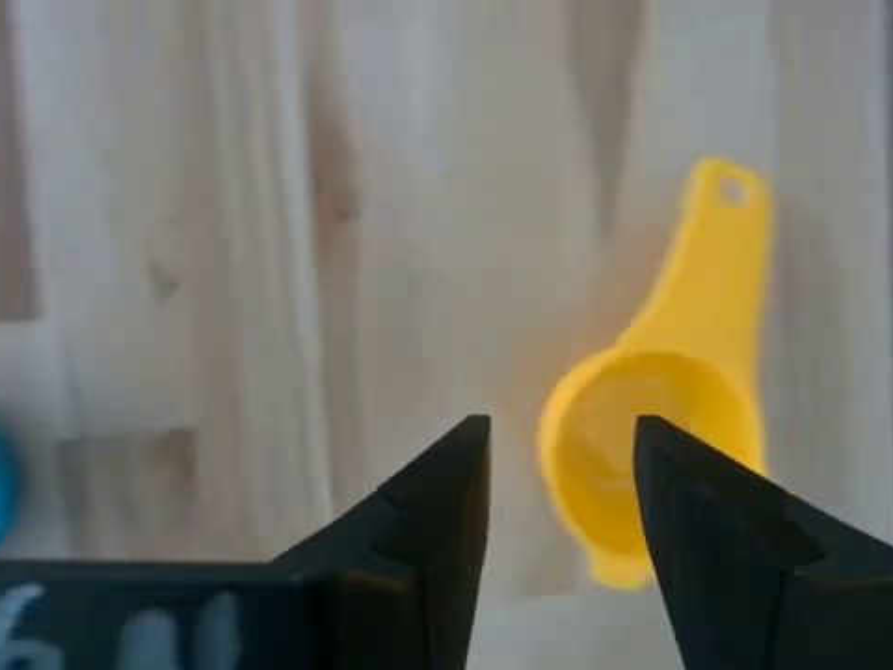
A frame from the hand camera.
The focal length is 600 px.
Q: Which way and how far, horizontally and vertically, to line the fingers up with the yellow measuring cup near (x=713, y=283), in centimeters? Just the number. Count right and up as positive.
A: +5.2, +0.7
Q: how much further does the gripper need to advance to be level with the yellow measuring cup near (x=713, y=283)
In centimeters, please. Just the number.
A: 9.0
